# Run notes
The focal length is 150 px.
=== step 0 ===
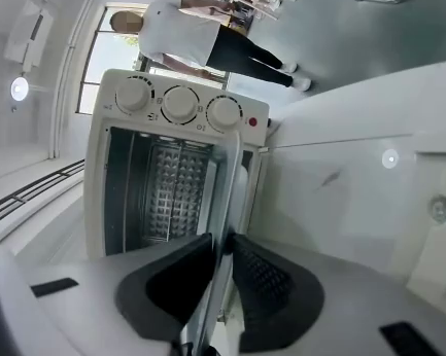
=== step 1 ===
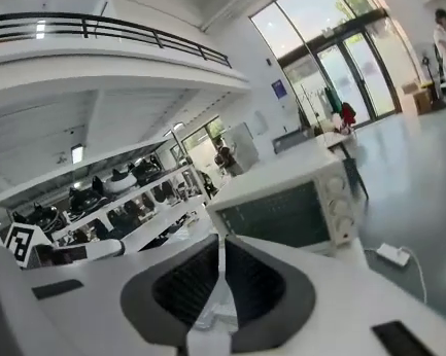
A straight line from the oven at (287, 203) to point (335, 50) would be 468.0 cm long.
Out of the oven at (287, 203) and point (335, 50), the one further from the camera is point (335, 50).
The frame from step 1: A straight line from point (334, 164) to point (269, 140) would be 418.1 cm long.
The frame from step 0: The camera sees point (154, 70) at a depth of 343.6 cm.
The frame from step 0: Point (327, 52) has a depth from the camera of 88.7 cm.
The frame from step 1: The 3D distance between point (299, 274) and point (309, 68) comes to 471.0 cm.
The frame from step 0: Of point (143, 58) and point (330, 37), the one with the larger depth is point (143, 58).
